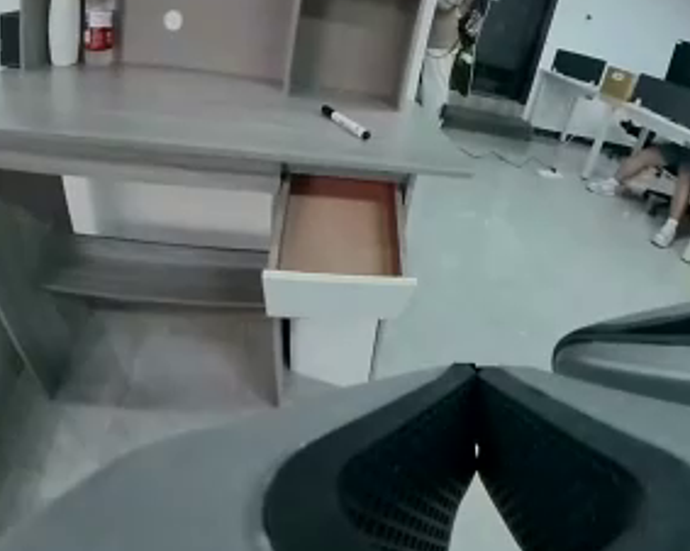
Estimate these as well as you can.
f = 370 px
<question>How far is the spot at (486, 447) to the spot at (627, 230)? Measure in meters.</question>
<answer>about 2.56 m</answer>
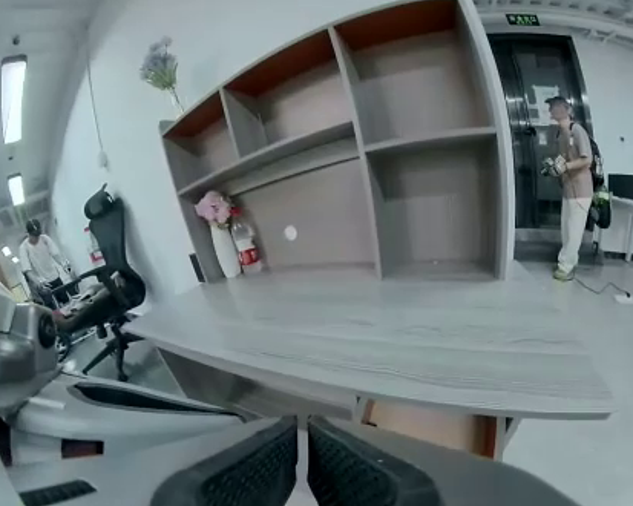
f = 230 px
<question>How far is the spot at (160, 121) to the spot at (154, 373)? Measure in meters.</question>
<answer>about 1.25 m</answer>
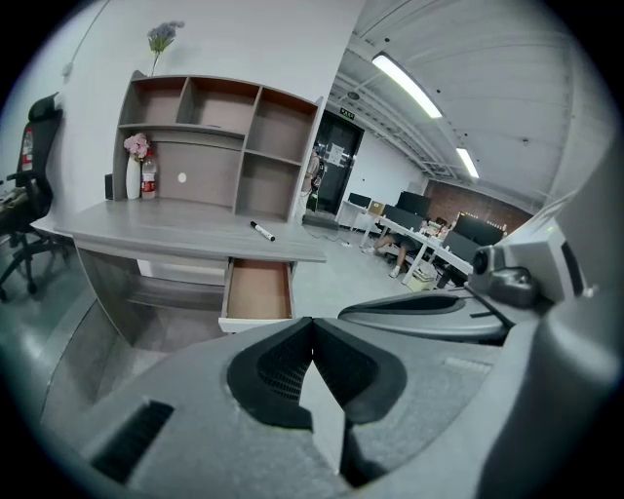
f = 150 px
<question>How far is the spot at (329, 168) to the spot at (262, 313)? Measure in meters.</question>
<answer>about 3.86 m</answer>
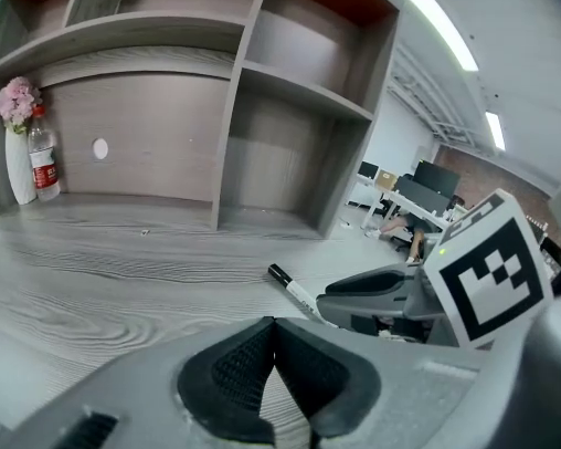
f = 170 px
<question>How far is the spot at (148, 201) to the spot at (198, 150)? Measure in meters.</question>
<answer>about 0.16 m</answer>
